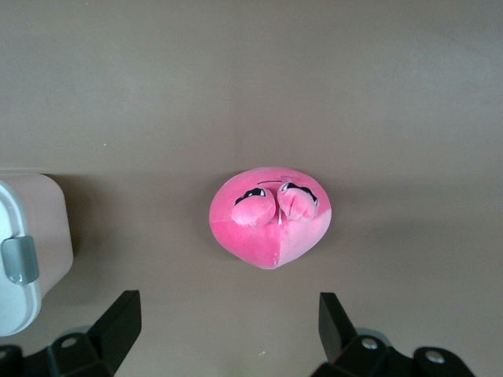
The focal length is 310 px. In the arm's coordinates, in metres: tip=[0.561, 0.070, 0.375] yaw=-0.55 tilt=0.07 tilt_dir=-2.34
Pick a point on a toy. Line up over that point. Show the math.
Toy: pixel (271, 212)
Going straight down, the gripper lands at: (244, 210)
Offset right in the picture ≈ 0.031 m
Offset up in the picture ≈ -0.003 m
Picture right, in the arm's axes = (cos(yaw), sin(yaw)) = (cos(-0.55), sin(-0.55)) = (0.853, -0.523)
Picture up, in the arm's axes = (-sin(yaw), cos(yaw)) = (0.523, 0.853)
Move = offset right × picture right + offset up × picture up = 0.031 × (0.853, -0.523) + (-0.003) × (0.523, 0.853) = (0.025, -0.019) m
New position = tip + move = (0.561, 0.070) + (0.025, -0.019) = (0.586, 0.051) m
Distance to move = √(0.025² + (-0.019)²) = 0.031 m
Lined up to begin with (within 0.02 m)? 0.031 ≥ 0.02, so no
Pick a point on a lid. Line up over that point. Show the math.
Lid: pixel (20, 292)
Going straight down, the gripper lands at: (244, 210)
Offset right in the picture ≈ -0.306 m
Offset up in the picture ≈ -0.119 m
Picture right, in the arm's axes = (cos(yaw), sin(yaw)) = (cos(-0.55), sin(-0.55)) = (0.853, -0.523)
Picture up, in the arm's axes = (-sin(yaw), cos(yaw)) = (0.523, 0.853)
Move = offset right × picture right + offset up × picture up = -0.306 × (0.853, -0.523) + (-0.119) × (0.523, 0.853) = (-0.323, 0.059) m
New position = tip + move = (0.561, 0.070) + (-0.323, 0.059) = (0.238, 0.129) m
Distance to move = √((-0.323)² + 0.059²) = 0.328 m
Lined up to begin with (within 0.02 m)? 0.328 ≥ 0.02, so no
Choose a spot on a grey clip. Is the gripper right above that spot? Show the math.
Grey clip: pixel (18, 250)
Going straight down, the gripper lands at: (244, 210)
Offset right in the picture ≈ -0.296 m
Offset up in the picture ≈ -0.058 m
Picture right, in the arm's axes = (cos(yaw), sin(yaw)) = (cos(-0.55), sin(-0.55)) = (0.853, -0.523)
Picture up, in the arm's axes = (-sin(yaw), cos(yaw)) = (0.523, 0.853)
Move = offset right × picture right + offset up × picture up = -0.296 × (0.853, -0.523) + (-0.058) × (0.523, 0.853) = (-0.283, 0.105) m
New position = tip + move = (0.561, 0.070) + (-0.283, 0.105) = (0.278, 0.175) m
Distance to move = √((-0.283)² + 0.105²) = 0.302 m
Lined up (within 0.02 m)? 0.302 ≥ 0.02, so no
